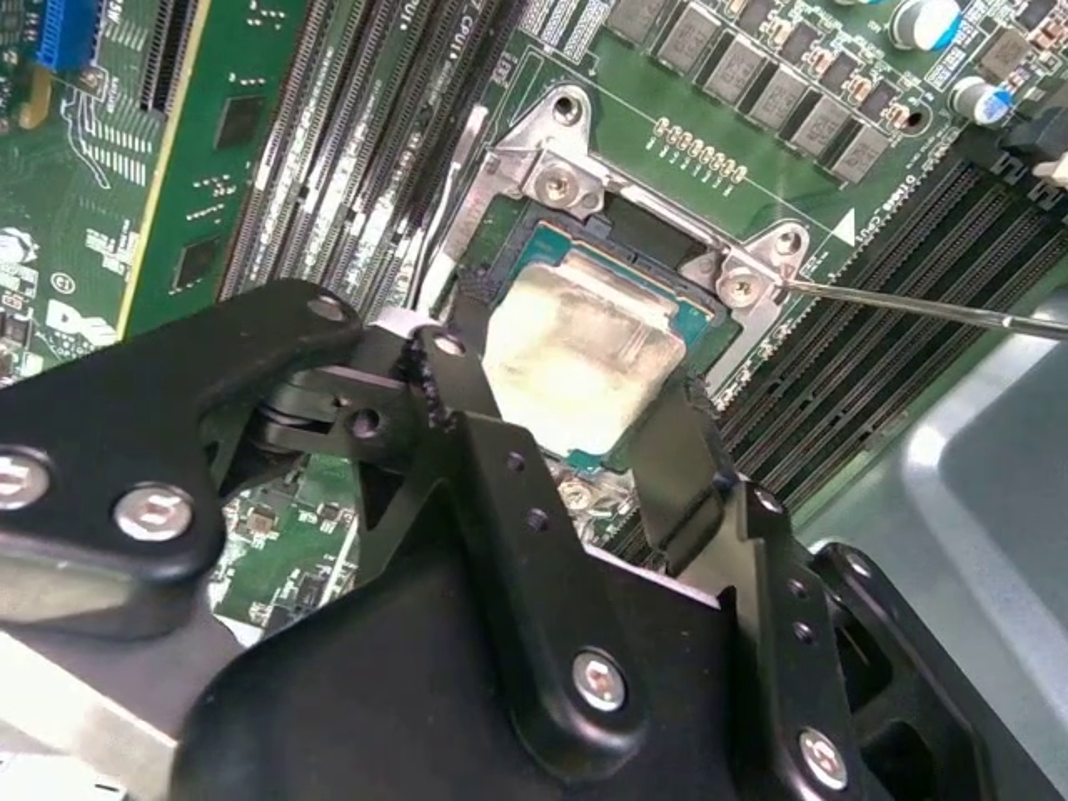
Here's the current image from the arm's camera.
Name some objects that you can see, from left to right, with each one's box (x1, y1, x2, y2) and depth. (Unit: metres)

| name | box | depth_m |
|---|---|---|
| green motherboard | [0, 0, 1068, 641] | 0.102 |
| blue connector | [37, 0, 100, 72] | 0.114 |
| black memory slot | [140, 0, 197, 113] | 0.117 |
| black memory slot | [220, 0, 337, 299] | 0.121 |
| metal CPU socket bracket | [422, 85, 809, 394] | 0.130 |
| black memory slot | [724, 157, 1068, 509] | 0.162 |
| cylindrical capacitor | [950, 77, 1013, 125] | 0.123 |

